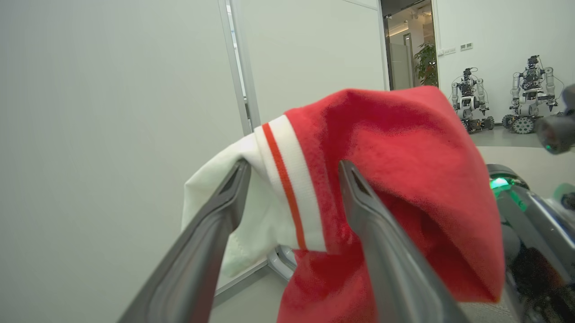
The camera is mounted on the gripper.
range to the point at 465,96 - 3.134m.
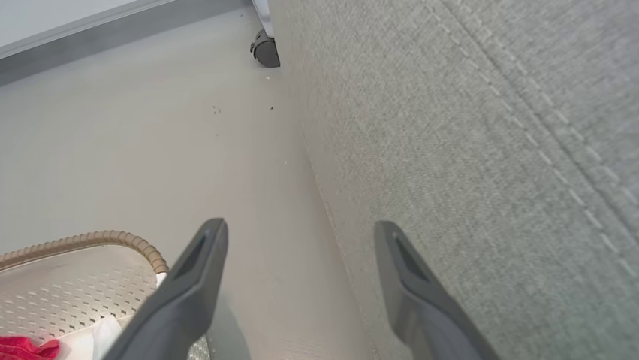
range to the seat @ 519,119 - 0.109m.
